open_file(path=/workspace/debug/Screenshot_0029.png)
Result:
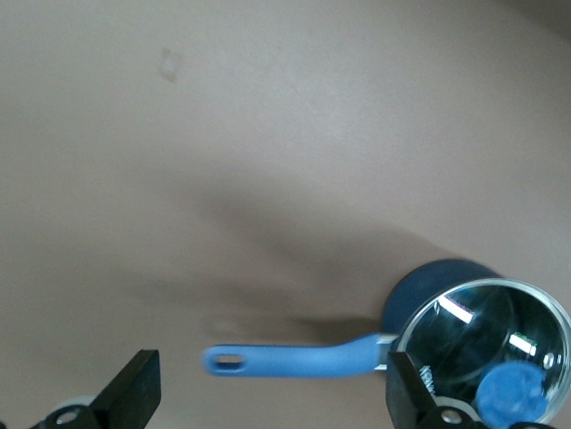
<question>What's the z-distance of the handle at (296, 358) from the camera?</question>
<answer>It's roughly 34.4 cm from the lens.</answer>
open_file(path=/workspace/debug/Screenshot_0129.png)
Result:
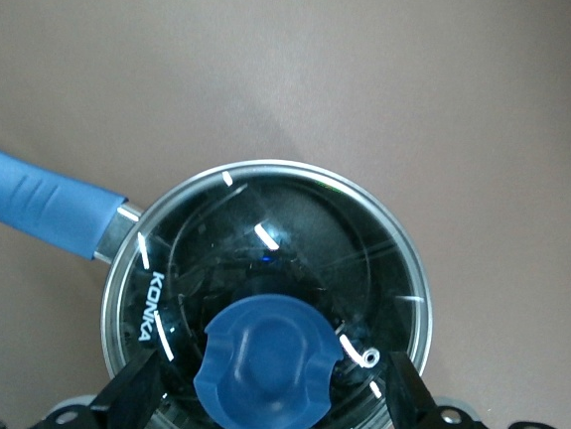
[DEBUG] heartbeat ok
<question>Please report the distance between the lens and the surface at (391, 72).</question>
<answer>Roughly 27.4 cm.</answer>
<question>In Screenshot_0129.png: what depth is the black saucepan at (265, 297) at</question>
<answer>The camera is 16.7 cm from the black saucepan at (265, 297).</answer>
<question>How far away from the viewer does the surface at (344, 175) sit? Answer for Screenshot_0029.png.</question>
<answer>Roughly 41.0 cm from the viewpoint.</answer>
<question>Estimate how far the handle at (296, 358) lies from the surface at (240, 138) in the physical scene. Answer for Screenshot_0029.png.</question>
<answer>They're about 22.5 cm apart.</answer>
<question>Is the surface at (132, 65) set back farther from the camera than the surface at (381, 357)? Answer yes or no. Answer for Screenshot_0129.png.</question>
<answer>yes</answer>
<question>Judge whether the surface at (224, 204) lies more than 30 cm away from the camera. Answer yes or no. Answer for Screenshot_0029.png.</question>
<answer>yes</answer>
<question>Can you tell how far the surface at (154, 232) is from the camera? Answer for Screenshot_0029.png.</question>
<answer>It's about 42.6 cm away.</answer>
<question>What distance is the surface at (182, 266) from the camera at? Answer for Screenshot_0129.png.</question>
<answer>The camera is 20.9 cm from the surface at (182, 266).</answer>
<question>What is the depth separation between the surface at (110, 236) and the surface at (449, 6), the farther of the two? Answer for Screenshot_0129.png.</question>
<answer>It's 6.0 cm deeper.</answer>
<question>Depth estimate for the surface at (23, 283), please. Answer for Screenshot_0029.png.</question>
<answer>Roughly 44.1 cm from the viewpoint.</answer>
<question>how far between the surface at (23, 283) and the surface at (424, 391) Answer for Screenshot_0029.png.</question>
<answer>Looks like 46.9 cm.</answer>
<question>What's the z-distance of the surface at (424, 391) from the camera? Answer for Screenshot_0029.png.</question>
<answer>About 11.7 cm from the camera.</answer>
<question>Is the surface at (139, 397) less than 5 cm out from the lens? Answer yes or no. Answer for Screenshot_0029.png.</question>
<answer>no</answer>
